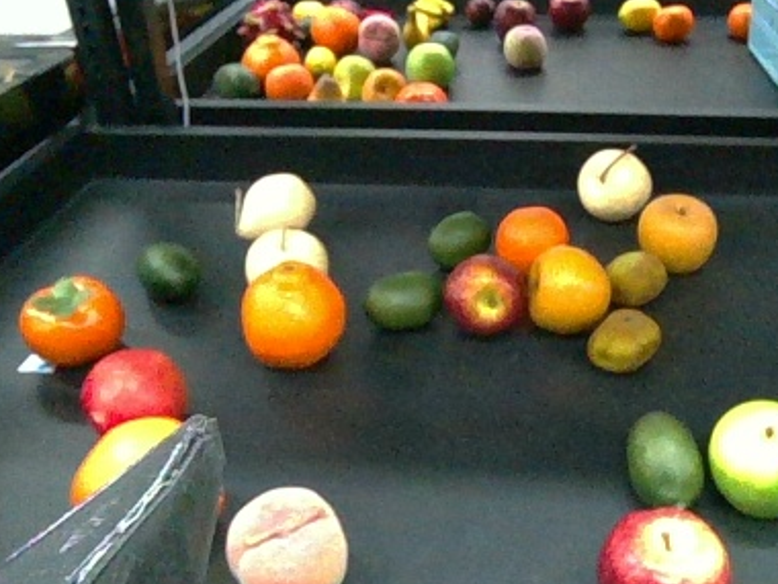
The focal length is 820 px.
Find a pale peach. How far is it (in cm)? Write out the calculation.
Location: (285, 550)
Edge pixels: (235, 579), (340, 526)
Apparent span = sqrt((340 - 235)^2 + (579 - 526)^2) = 118 px
Physical span: about 7.1 cm
Distance = focal length * physical span / apparent span = 820 * 7.1 / 118 = 49.3 cm
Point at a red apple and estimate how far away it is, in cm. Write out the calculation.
Location: (664, 574)
Edge pixels: (598, 576), (731, 576)
Apparent span = 731 - 598 = 133 px
Physical span: about 8.1 cm
Distance = focal length * physical span / apparent span = 820 * 8.1 / 133 = 49.9 cm
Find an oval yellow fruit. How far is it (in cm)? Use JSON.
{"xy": [568, 287], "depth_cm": 78.9}
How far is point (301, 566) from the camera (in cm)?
50.9
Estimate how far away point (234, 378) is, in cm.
75.3
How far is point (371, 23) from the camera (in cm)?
157.8
